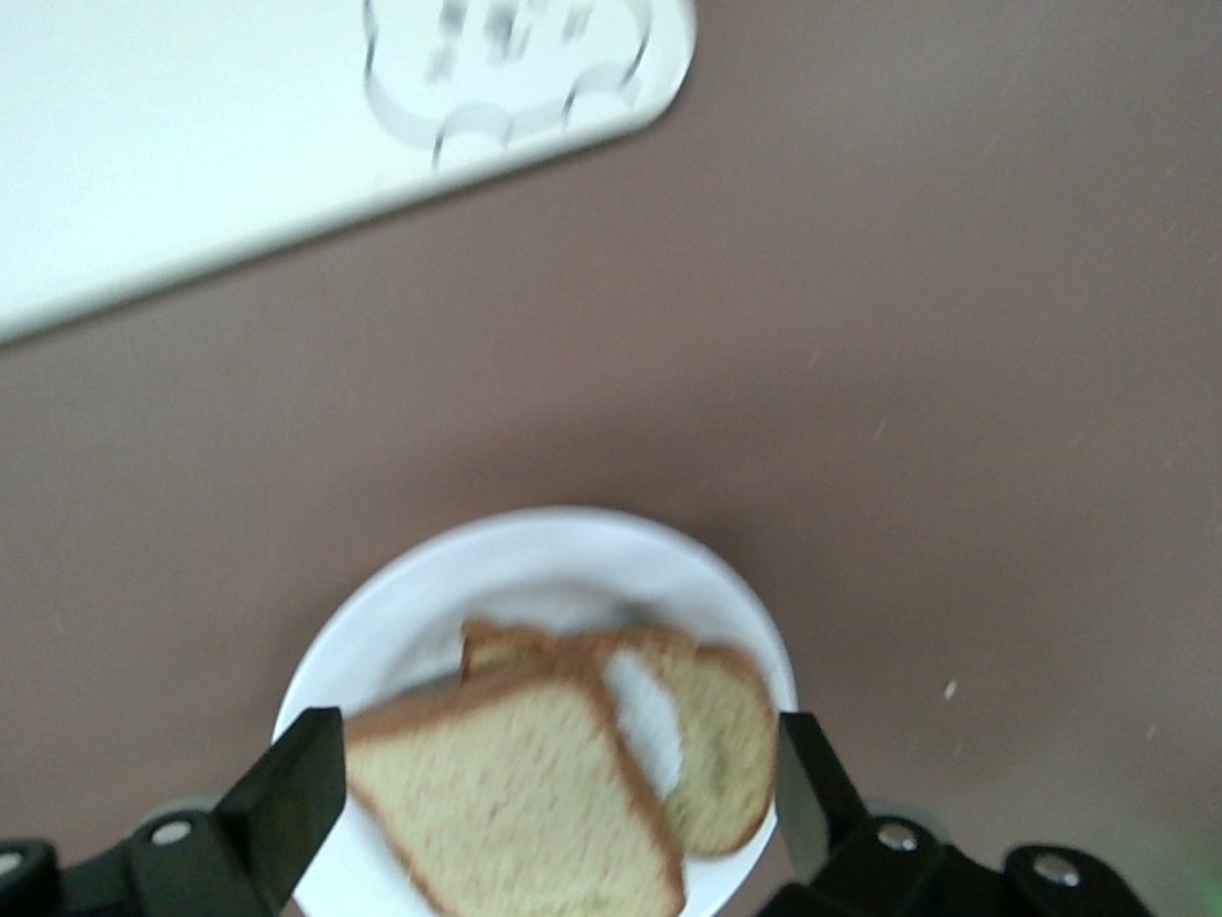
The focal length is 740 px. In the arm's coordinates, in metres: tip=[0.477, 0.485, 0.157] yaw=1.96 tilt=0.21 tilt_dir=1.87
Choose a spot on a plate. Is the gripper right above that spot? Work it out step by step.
Plate: pixel (554, 545)
Where the gripper would land: (513, 561)
Error right in the picture ≈ 0.017 m
Error up in the picture ≈ 0.006 m
Picture right, in the arm's axes = (cos(yaw), sin(yaw)) = (cos(1.96), sin(1.96)) = (-0.379, 0.925)
Picture up, in the arm's axes = (-sin(yaw), cos(yaw)) = (-0.925, -0.379)
Move = error right × picture right + error up × picture up = 0.017 × (-0.379, 0.925) + 0.006 × (-0.925, -0.379) = (-0.012, 0.013) m
Target = tip + move = (0.477, 0.485) + (-0.012, 0.013) = (0.465, 0.498) m
Distance to move = √((-0.012)² + 0.013²) = 0.018 m
Lined up (within 0.02 m)? 0.018 < 0.02, so yes
